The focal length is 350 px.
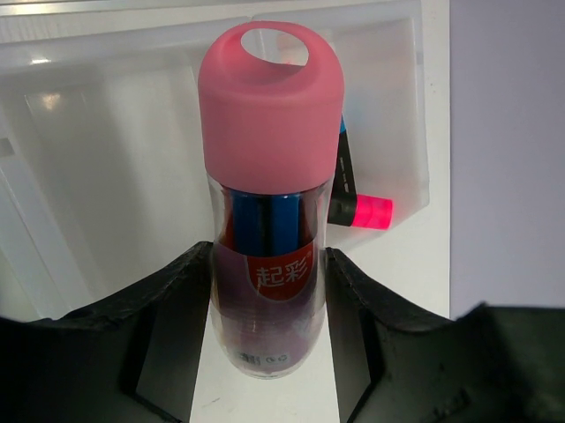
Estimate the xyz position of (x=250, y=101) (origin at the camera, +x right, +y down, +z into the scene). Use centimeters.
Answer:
(-0.9, -3.2, 9.8)

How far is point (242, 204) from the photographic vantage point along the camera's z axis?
114 mm

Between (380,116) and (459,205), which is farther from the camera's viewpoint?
(459,205)

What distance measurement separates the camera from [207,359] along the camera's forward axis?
0.246 feet

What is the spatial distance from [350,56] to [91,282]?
0.813 feet

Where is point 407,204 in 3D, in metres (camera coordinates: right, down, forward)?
(0.099, -0.008, 0.274)

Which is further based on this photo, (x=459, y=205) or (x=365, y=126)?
(x=459, y=205)

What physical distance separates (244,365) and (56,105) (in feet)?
0.582

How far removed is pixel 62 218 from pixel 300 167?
173 mm

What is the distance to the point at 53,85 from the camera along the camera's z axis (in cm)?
19.1

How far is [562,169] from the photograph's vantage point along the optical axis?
0.299 metres

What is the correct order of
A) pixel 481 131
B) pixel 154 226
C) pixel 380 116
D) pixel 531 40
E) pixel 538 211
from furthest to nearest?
pixel 481 131, pixel 538 211, pixel 531 40, pixel 380 116, pixel 154 226

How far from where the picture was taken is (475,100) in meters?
0.345

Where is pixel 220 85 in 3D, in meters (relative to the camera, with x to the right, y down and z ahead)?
(-0.018, -0.037, 0.100)

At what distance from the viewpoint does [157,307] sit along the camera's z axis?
0.081 meters

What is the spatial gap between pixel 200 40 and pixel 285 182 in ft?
0.308

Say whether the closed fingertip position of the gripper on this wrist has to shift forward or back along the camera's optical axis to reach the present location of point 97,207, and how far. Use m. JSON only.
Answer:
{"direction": "forward", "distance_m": 0.069}

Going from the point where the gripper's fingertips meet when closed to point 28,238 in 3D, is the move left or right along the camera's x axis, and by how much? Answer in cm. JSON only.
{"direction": "left", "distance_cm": 9.8}

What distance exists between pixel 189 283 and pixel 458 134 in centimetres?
36.3

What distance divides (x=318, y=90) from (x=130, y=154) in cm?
16.1

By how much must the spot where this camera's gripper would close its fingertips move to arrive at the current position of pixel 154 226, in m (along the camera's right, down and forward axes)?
(-0.083, -0.009, 0.091)

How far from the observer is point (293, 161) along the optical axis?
10.9 cm

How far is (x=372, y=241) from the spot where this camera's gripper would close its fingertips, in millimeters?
229

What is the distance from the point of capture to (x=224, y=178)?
11.3 cm

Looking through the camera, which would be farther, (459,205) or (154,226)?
(459,205)

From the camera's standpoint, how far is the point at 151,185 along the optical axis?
0.233 meters

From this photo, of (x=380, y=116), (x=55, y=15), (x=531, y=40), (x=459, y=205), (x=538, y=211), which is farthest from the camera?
(x=459, y=205)
